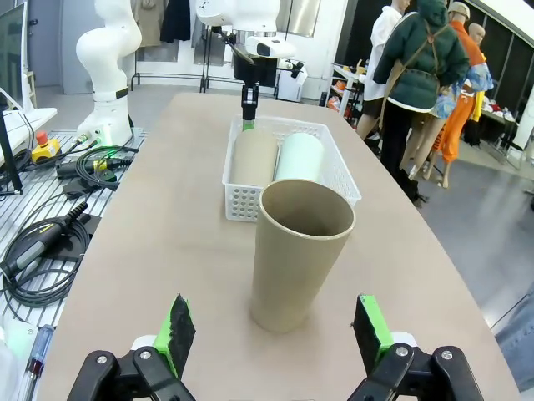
[request] Determine the physical width of the upright cup at column 302, row 255.
[reply] about 7.3 cm
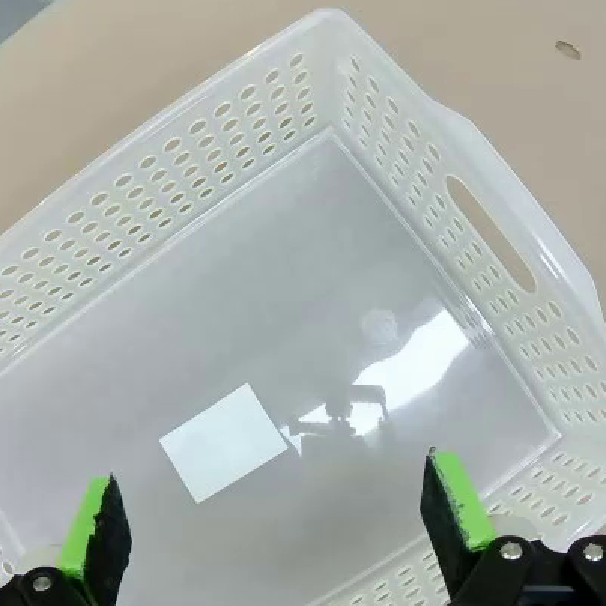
[request] Determine the physical width of the pale label at column 223, row 442.
[reply] about 3.5 cm
